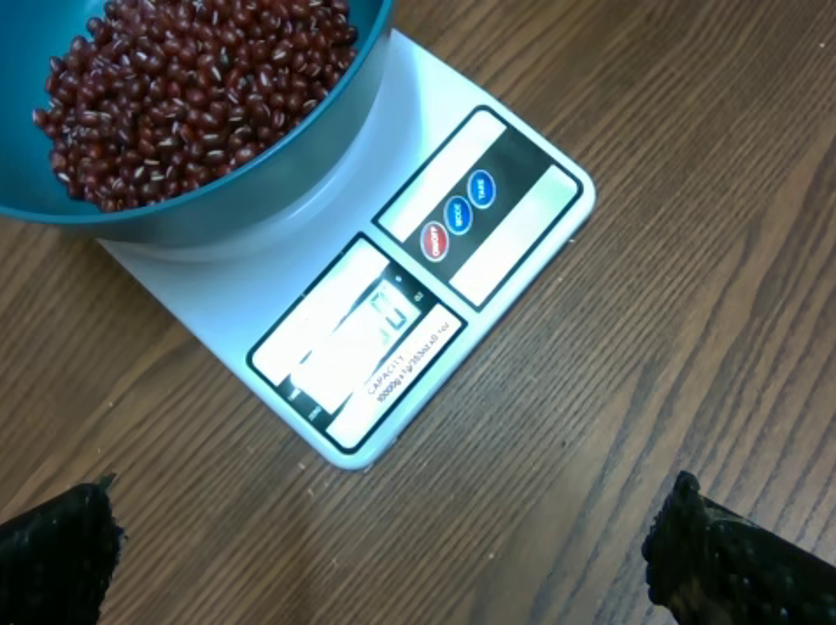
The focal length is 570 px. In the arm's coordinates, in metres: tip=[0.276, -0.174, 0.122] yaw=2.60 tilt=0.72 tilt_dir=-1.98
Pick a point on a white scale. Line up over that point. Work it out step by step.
White scale: at (344, 303)
Going straight down, the gripper lands at: (429, 489)
Error right in the picture: about -0.031 m
Error up in the picture: about 0.070 m
Picture right, in the arm's axes = (cos(yaw), sin(yaw)) = (cos(2.60), sin(2.60)) = (-0.857, 0.516)
Picture up, in the arm's axes = (-sin(yaw), cos(yaw)) = (-0.516, -0.857)
Move = error right * picture right + error up * picture up = -0.031 * (-0.857, 0.516) + 0.070 * (-0.516, -0.857) = (-0.010, -0.076) m
New position = tip + move = (0.276, -0.174) + (-0.010, -0.076) = (0.266, -0.250) m
Distance to move = sqrt((-0.010)^2 + (-0.076)^2) = 0.077 m
Lined up to begin with (within 0.02 m)? 0.077 >= 0.02, so no
